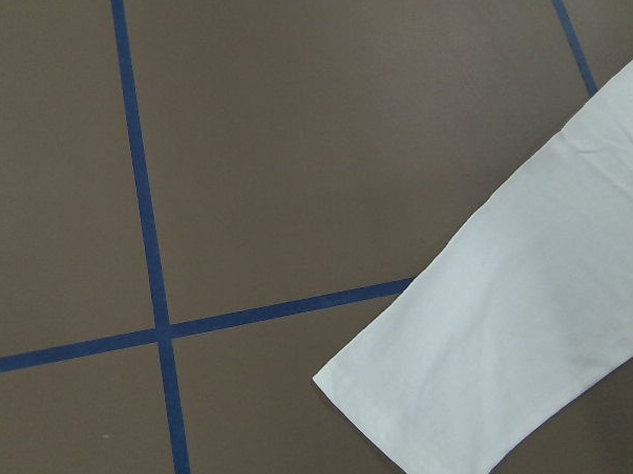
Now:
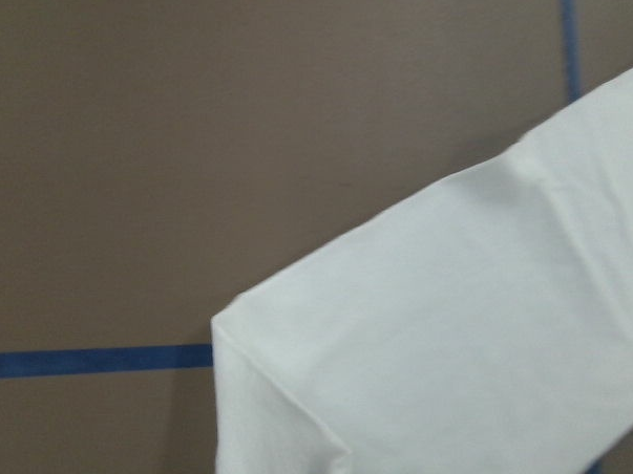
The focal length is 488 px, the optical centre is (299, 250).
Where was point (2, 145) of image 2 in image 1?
[246, 207]
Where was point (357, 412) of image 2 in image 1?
[452, 313]
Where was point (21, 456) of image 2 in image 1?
[289, 355]
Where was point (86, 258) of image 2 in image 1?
[297, 255]
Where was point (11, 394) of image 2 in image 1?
[278, 326]
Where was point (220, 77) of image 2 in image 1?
[341, 151]
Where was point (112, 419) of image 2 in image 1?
[328, 332]
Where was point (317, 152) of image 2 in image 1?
[400, 180]
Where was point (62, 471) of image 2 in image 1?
[310, 361]
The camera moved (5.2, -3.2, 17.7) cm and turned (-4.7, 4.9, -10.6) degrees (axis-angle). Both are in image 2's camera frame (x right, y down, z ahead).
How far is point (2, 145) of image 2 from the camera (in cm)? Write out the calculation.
Same point in image 1: (246, 207)
Lens distortion: small
With the camera's turn undone = (246, 207) rotated by (4.7, -4.9, 10.6) degrees = (215, 152)
Disparity in x = 215 − 2 = 213 px
Pixels from centre = 215 − 299 = -84 px
Depth = (focal length × move right − pixels from centre × move ahead) ÷ disparity = (488 × 5.2 − (-84) × 17.7) ÷ 213 = (2537.6 − (-1486.8)) ÷ 213 = 4024.4 ÷ 213 = 18.9 cm
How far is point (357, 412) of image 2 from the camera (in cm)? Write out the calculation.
Same point in image 1: (452, 313)
Lens distortion: small
With the camera's turn undone = (452, 313) rotated by (4.7, -4.9, 10.6) degrees = (396, 294)
Disparity in y = 294 − 412 = -118 px
Pixels from centre = 294 − 250 = 44 px
Depth = (focal length × move down − pixels from centre × move ahead) ÷ disparity = (488 × (-3.2) − 44 × 17.7) ÷ (-118) = (-1561.6 − 778.8) ÷ (-118) = -2340.4 ÷ (-118) = 19.8 cm
